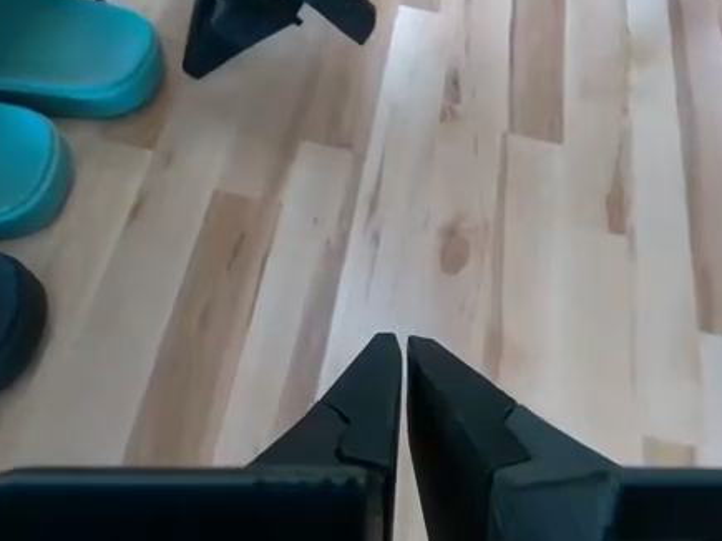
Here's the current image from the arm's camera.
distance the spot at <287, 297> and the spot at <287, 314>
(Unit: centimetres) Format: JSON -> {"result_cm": 1.0}
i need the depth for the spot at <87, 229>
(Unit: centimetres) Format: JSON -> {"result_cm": 32.0}
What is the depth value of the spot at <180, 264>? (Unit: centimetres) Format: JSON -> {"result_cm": 31.7}
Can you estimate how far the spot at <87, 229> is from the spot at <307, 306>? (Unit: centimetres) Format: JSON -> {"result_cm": 14.0}
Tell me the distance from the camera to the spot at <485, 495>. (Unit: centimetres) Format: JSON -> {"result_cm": 6.1}
